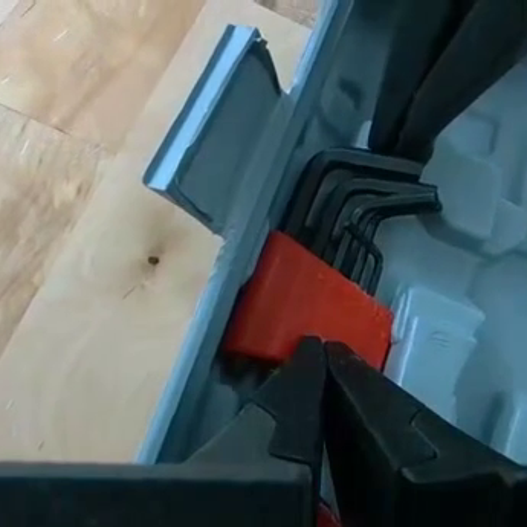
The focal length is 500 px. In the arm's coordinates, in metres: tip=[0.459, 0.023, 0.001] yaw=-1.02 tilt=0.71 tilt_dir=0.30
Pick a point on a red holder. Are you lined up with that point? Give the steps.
Red holder: pixel (307, 312)
Spot straight below the gripper: (300, 374)
Offset right in the image ~ -0.002 m
Offset up in the image ~ 0.013 m
Image right, in the arm's axes = (cos(yaw), sin(yaw)) = (cos(-1.02), sin(-1.02)) = (0.523, -0.852)
Image up, in the arm's axes = (-sin(yaw), cos(yaw)) = (0.852, 0.523)
Move = offset right * image right + offset up * image up = -0.002 * (0.523, -0.852) + 0.013 * (0.852, 0.523) = (0.010, 0.009) m
Target = tip + move = (0.459, 0.023) + (0.010, 0.009) = (0.469, 0.032) m
Distance to move = sqrt(0.010**2 + 0.009**2) = 0.013 m
Lined up (within 0.02 m)? 0.013 < 0.02, so yes
